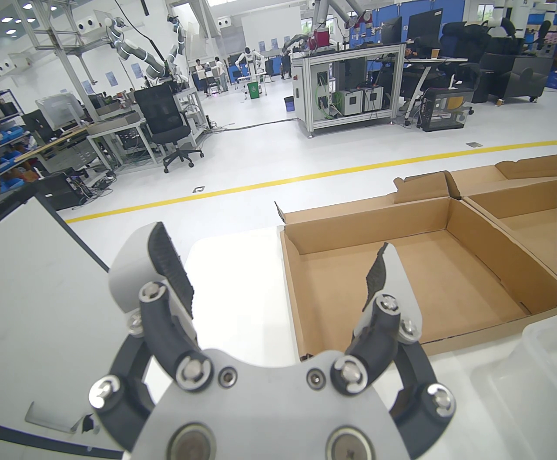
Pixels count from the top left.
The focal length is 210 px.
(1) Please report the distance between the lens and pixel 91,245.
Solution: 1.87 m.
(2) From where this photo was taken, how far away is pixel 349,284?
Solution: 0.34 m.
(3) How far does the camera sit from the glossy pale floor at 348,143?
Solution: That's 2.50 m.
